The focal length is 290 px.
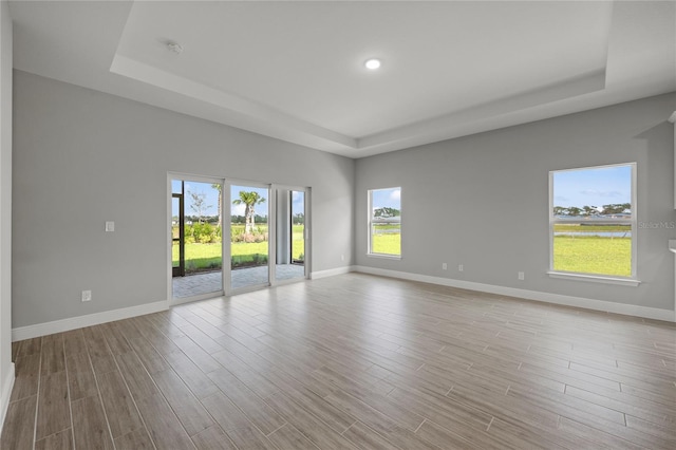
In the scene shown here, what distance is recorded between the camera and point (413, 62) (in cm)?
335

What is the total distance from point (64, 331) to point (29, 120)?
238cm

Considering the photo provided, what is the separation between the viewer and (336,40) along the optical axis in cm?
295

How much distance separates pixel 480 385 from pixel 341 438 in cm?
121

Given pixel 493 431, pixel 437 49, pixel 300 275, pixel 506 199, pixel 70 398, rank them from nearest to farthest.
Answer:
pixel 493 431 → pixel 70 398 → pixel 437 49 → pixel 506 199 → pixel 300 275

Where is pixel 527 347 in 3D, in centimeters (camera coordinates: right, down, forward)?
(191, 123, 296)

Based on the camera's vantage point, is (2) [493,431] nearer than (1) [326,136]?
Yes

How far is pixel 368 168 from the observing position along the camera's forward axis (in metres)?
7.14

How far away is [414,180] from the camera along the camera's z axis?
627cm

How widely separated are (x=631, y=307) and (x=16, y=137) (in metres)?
7.69

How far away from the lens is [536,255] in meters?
4.71

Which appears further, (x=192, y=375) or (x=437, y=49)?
(x=437, y=49)

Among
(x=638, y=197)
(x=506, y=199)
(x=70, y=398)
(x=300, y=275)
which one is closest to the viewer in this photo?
(x=70, y=398)

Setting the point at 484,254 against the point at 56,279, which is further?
the point at 484,254

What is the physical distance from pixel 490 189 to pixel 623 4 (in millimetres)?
3156

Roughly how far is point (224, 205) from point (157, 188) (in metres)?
1.05

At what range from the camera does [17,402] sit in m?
2.04

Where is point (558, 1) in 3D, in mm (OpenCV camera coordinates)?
(1823, -1849, 2424)

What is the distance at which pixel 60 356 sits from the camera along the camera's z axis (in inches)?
108

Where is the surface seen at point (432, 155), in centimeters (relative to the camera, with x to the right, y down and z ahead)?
(193, -141, 598)

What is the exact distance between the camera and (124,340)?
10.2ft

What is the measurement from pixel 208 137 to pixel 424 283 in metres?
4.79

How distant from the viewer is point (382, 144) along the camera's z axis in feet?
19.8
